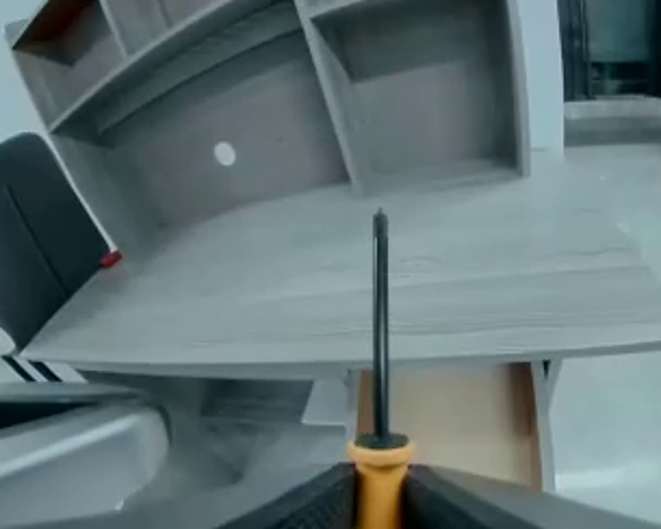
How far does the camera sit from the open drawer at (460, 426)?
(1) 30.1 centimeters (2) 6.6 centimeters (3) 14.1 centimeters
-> 1
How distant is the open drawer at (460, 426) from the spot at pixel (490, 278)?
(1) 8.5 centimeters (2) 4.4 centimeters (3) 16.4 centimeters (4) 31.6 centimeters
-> 3
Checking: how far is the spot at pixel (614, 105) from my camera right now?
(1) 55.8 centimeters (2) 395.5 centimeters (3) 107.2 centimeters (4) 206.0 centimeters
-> 4
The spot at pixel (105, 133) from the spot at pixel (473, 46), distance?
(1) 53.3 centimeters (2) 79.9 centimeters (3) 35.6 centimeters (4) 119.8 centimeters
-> 2
